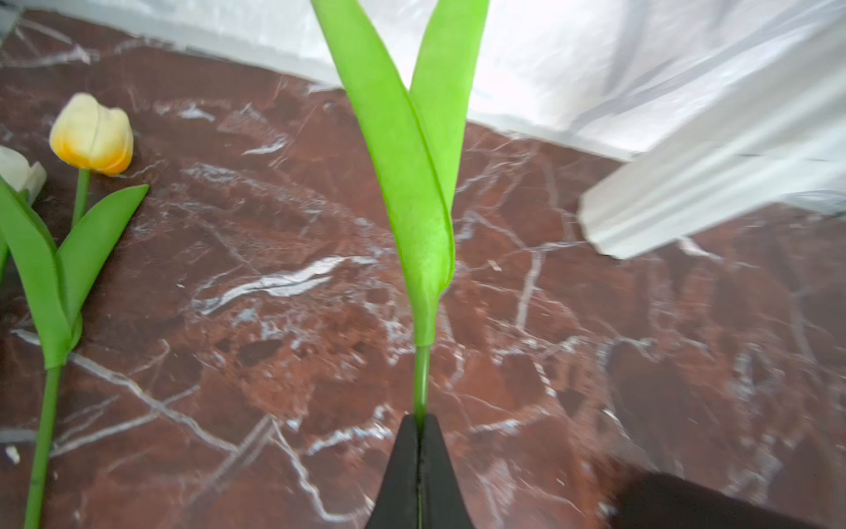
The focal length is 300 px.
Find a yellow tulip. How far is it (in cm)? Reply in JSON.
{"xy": [92, 131], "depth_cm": 19.0}
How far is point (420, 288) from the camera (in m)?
0.090
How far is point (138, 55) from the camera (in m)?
0.246
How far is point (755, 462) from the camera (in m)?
0.299
